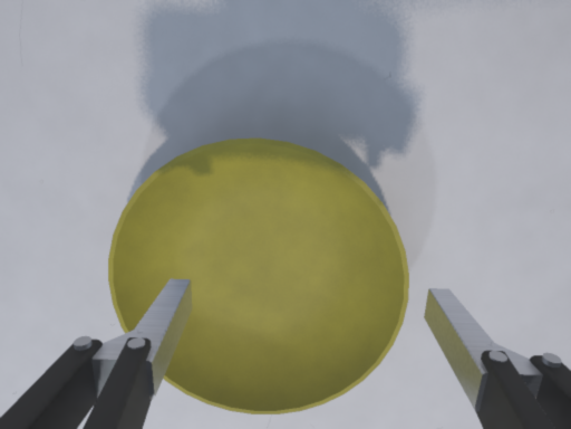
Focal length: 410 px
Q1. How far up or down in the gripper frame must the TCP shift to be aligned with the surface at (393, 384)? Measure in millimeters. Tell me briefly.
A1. The surface at (393, 384) is 137 mm down.

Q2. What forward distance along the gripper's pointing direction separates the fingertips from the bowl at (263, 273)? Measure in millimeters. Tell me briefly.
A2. Around 114 mm to go.

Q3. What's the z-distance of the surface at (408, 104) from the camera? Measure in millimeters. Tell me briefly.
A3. I'd estimate 250 mm.

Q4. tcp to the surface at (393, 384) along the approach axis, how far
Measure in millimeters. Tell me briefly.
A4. About 109 mm, forward only.

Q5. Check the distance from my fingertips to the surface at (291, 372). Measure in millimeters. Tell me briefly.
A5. The surface at (291, 372) is 148 mm away.

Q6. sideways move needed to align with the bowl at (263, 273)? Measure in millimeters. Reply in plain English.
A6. 25 mm to the left to line up with the bowl at (263, 273).

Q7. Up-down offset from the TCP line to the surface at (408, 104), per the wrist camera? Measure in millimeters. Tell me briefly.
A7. I'd say 64 mm up.

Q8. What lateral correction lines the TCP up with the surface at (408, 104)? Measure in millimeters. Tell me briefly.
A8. That's 64 mm to the right.

